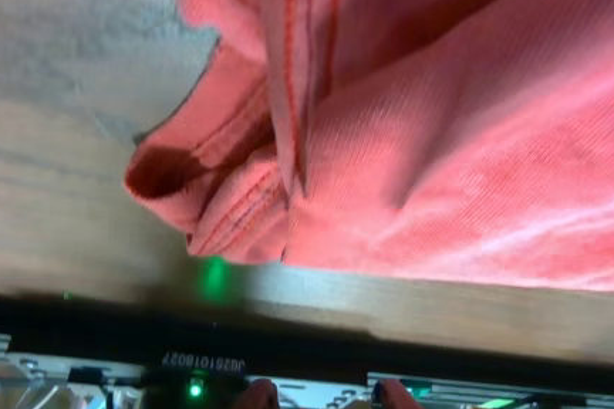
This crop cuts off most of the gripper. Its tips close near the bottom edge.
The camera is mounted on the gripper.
### Tell me how much farther the gripper must advance to line up with the tiny green light at [196, 391].
[A] 18.1cm
[B] 5.8cm
[C] 8.5cm
[D] 12.4cm
D

### left/right distance from the fingertips to the tiny green light at [196, 391]
[A] 7.3cm right
[B] 7.3cm left
B

